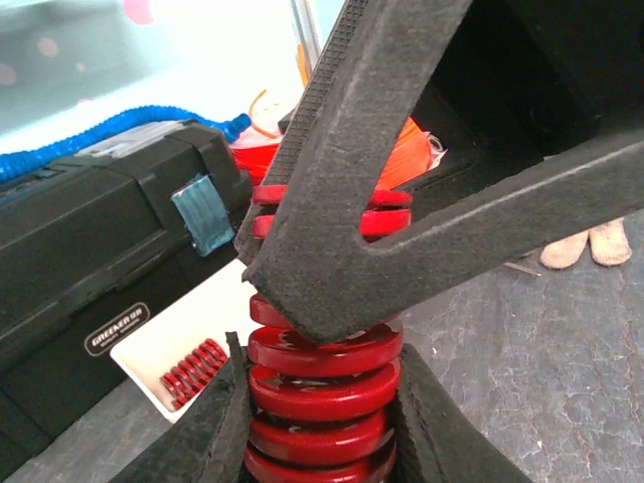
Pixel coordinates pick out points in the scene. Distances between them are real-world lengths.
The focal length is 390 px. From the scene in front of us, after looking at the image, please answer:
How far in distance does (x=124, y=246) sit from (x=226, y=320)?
119 millimetres

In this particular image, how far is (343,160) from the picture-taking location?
0.06 meters

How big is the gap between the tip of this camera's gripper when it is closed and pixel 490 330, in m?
0.27

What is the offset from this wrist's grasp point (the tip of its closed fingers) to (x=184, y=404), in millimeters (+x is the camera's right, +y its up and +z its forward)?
(-113, -90, 209)

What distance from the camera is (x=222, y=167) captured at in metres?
0.43

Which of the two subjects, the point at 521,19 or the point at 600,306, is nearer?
the point at 521,19

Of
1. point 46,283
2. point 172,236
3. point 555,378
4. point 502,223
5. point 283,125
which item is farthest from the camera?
point 283,125

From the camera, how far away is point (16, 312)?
307 mm

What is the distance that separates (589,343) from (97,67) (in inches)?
24.29

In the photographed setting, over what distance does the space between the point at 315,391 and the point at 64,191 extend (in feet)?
1.19

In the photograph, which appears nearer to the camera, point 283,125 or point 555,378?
point 555,378

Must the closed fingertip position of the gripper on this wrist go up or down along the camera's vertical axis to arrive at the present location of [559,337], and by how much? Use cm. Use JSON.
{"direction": "down", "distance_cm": 3.9}

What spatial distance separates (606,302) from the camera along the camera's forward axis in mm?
326

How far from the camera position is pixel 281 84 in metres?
0.73

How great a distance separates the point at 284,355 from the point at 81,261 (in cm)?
33.3

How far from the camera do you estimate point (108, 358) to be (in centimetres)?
37.2

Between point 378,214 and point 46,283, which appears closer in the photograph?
point 378,214

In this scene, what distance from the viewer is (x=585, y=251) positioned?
0.39m

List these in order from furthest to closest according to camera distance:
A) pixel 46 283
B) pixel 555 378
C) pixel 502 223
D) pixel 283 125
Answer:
pixel 283 125
pixel 46 283
pixel 555 378
pixel 502 223

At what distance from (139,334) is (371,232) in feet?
1.06

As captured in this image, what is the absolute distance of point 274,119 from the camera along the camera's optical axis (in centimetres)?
62.0

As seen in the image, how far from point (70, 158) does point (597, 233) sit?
0.57 metres

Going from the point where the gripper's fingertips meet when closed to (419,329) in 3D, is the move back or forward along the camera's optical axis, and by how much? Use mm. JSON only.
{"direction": "forward", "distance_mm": 249}

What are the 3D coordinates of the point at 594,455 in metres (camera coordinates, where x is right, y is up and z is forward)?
(0.160, -0.126, 0.233)

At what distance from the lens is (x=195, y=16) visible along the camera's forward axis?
589mm

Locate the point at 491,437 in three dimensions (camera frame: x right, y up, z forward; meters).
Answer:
(0.106, -0.124, 0.253)

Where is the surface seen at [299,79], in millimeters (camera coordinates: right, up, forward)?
(-57, 325, 767)
